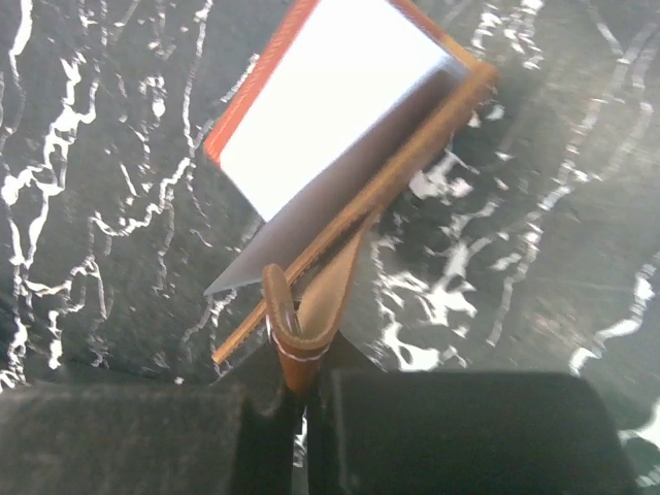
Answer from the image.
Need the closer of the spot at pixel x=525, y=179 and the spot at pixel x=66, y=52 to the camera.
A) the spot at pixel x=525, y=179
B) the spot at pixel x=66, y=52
A

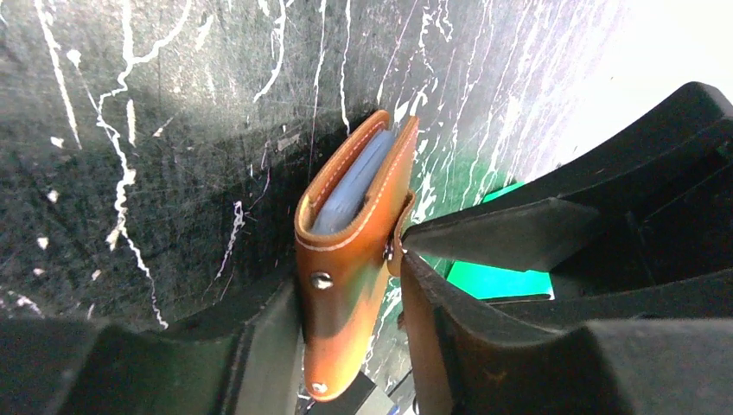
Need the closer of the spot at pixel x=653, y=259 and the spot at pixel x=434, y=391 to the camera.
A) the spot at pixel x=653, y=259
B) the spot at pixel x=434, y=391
B

